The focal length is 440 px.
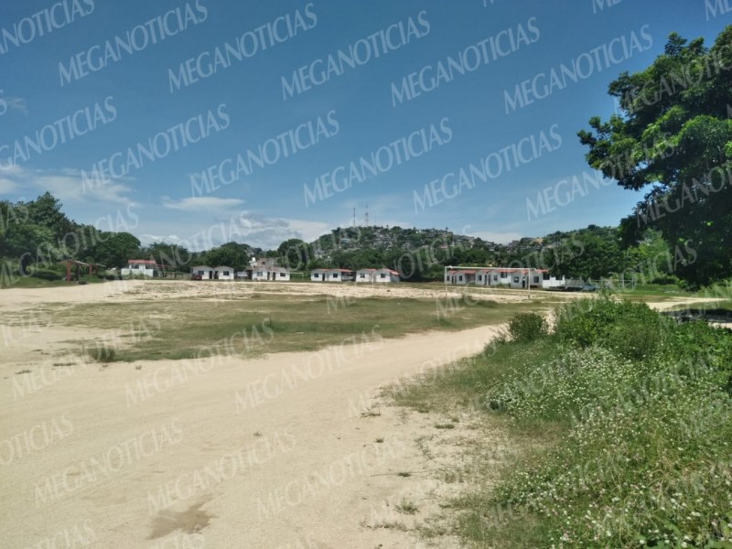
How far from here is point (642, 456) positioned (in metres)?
4.68

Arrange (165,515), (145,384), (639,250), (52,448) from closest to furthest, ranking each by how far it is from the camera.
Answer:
(165,515), (52,448), (145,384), (639,250)

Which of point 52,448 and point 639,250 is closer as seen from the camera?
point 52,448

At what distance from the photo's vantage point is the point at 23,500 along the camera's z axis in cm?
495

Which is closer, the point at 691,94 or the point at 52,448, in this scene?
the point at 52,448

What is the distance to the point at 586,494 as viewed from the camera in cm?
449

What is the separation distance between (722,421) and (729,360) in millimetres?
2699

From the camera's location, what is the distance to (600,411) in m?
6.01

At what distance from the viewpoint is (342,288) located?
203ft

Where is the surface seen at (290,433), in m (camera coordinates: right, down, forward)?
(-1.24, 2.61, 7.23)

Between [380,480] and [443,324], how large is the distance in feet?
57.3

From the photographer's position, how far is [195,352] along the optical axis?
1390 cm

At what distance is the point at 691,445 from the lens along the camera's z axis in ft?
15.3

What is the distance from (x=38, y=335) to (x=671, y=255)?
84.9 feet

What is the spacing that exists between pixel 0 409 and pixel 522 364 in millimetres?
10780

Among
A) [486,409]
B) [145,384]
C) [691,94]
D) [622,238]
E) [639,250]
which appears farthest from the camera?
[639,250]

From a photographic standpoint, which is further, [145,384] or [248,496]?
[145,384]

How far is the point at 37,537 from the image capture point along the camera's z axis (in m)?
4.29

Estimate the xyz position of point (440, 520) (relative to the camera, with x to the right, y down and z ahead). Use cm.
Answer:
(78, 255, 458)

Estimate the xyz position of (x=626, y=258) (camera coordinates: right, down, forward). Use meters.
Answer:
(36.71, -2.26, 62.12)

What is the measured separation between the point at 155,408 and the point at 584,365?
829 cm

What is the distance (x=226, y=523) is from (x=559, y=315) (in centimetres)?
1251

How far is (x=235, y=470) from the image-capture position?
228 inches
